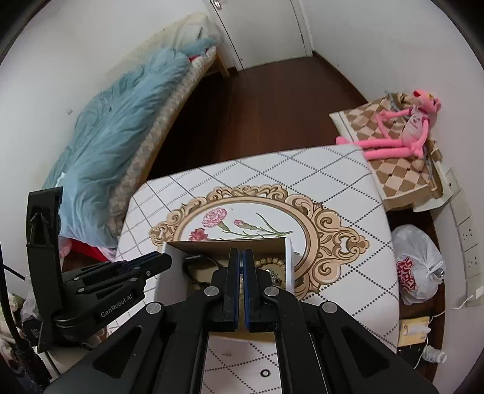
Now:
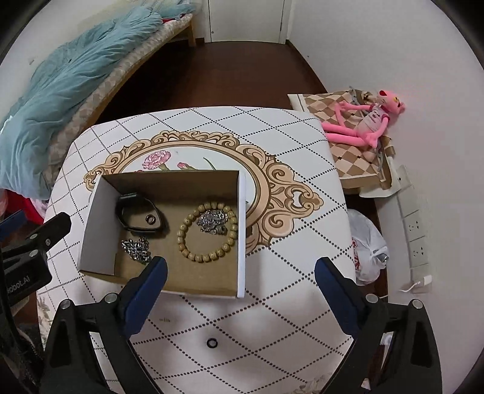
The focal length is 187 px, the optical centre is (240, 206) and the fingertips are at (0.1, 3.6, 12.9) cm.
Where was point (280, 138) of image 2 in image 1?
[325, 181]
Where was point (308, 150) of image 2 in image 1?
[352, 190]
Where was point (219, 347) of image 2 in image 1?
[270, 376]
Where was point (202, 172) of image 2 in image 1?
[255, 241]
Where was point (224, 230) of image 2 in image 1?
[278, 282]
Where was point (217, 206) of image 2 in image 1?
[272, 260]
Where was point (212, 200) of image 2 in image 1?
[267, 256]
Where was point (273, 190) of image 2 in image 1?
[322, 239]
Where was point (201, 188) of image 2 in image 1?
[256, 249]
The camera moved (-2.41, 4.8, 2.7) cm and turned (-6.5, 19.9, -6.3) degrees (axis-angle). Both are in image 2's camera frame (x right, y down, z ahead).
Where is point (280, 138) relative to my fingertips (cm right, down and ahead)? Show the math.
In image 1: (325, 181)
Lens distortion: too large to triangulate
Depth by eye ≈ 29.7 cm
Right of the camera ≈ 6.8 cm
Down from the camera ≈ -11.5 cm
Offset = (right, down, depth) - fingertips = (6.8, -11.5, 29.7) - (0.1, 3.6, 12.9) = (6.7, -15.1, 16.8) cm
Between the fingers? no
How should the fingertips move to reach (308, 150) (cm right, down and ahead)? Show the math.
In image 1: (352, 190)
Lens distortion: too large to triangulate
Depth by eye ≈ 28.8 cm
Right of the camera ≈ 11.3 cm
Down from the camera ≈ -9.3 cm
Offset = (right, down, depth) - fingertips = (11.3, -9.3, 28.8) - (0.1, 3.6, 12.9) = (11.2, -12.9, 15.9) cm
Between the fingers? no
